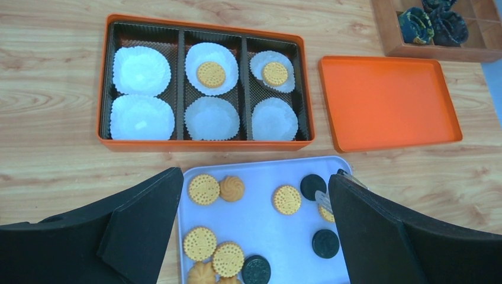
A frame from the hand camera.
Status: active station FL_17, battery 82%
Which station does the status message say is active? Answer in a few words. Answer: Station FL_17
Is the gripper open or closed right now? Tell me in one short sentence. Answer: The gripper is open, with a gap between its fingers.
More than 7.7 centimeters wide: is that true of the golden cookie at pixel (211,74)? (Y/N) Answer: N
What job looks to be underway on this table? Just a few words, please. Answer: Packing cookies into a compartment box
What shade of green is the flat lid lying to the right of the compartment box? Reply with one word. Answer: Orange
